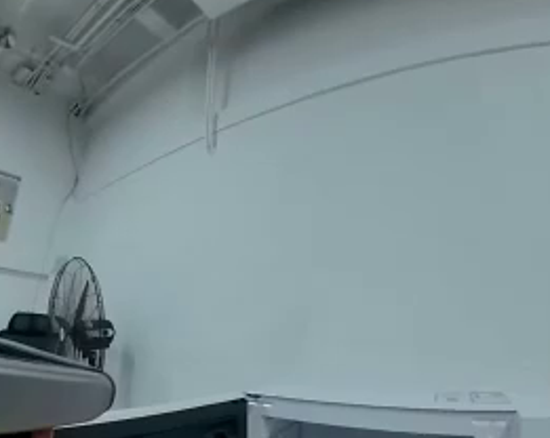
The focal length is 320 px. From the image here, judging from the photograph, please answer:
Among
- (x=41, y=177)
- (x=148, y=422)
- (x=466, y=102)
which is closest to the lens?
(x=148, y=422)

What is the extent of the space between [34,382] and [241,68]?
1.966m

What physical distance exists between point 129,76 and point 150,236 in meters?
1.543

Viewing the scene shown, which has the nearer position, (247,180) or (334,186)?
(334,186)

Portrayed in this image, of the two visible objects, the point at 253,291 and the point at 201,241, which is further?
the point at 201,241

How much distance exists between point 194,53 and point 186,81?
0.862 ft

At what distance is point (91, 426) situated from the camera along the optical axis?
23.0 centimetres

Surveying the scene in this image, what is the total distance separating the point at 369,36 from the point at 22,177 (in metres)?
2.653

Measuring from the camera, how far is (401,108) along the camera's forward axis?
118.1 centimetres

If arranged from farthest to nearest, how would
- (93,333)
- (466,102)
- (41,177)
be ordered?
(41,177)
(93,333)
(466,102)

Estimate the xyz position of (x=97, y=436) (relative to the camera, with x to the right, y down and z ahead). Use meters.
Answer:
(-0.168, 0.188, 0.230)

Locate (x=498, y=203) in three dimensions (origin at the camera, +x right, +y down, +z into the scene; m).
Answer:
(0.698, -0.074, 0.874)

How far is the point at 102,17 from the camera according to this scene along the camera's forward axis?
196.9 centimetres

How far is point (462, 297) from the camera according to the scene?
842 mm

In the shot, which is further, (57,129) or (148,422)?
(57,129)

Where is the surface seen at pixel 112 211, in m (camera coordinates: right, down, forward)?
(-1.114, -0.076, 2.123)

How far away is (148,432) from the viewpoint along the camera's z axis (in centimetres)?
26.9

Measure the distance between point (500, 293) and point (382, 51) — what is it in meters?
1.122

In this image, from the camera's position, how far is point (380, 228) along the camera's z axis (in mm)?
1066

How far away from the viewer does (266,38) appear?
1.813 m

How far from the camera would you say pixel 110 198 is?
219.2 cm

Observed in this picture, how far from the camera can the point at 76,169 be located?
105.79 inches

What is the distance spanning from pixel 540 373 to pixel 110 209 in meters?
2.465
